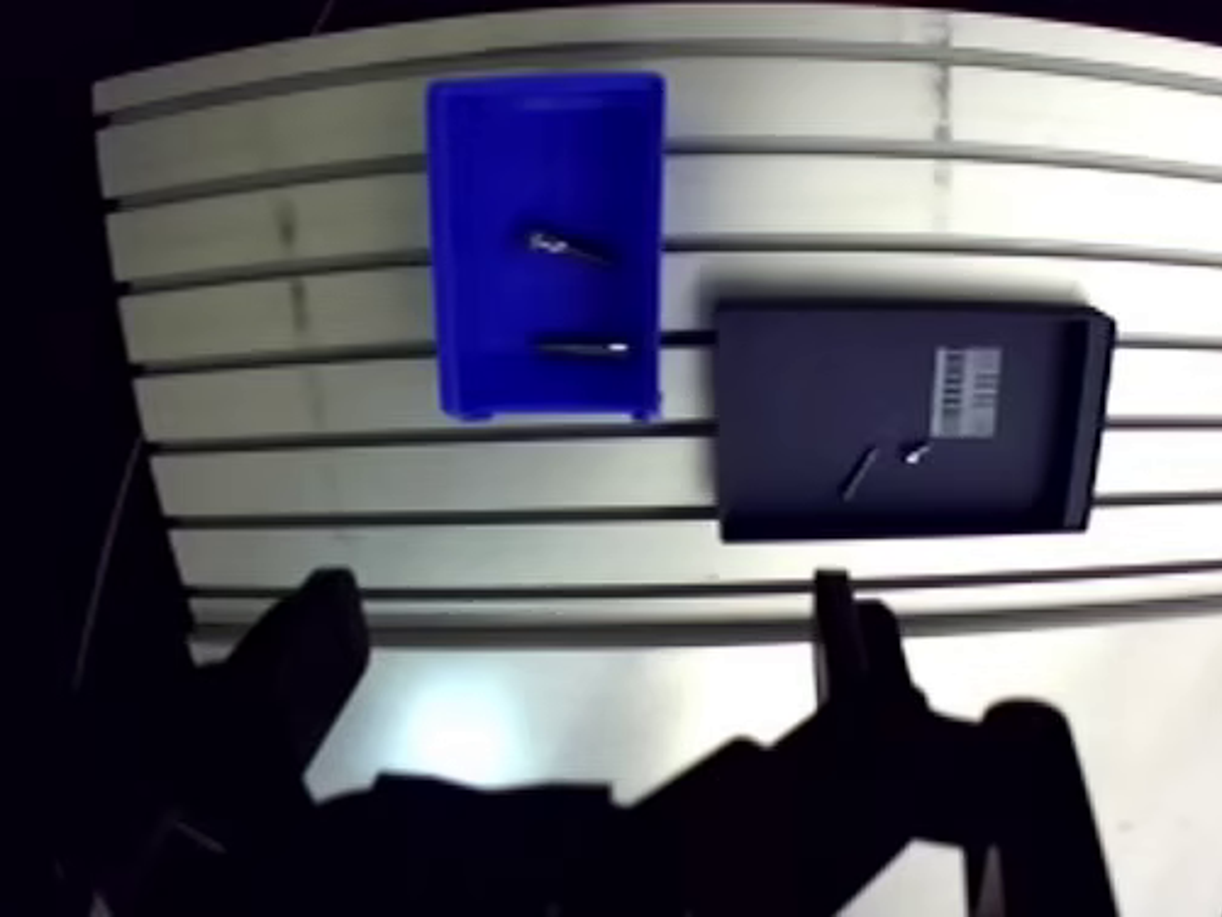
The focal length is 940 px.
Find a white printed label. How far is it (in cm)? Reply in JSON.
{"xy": [967, 364], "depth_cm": 49.1}
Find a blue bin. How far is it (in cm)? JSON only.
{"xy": [545, 142], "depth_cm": 43.6}
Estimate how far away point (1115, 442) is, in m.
0.523
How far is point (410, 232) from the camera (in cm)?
45.1
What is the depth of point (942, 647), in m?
0.553
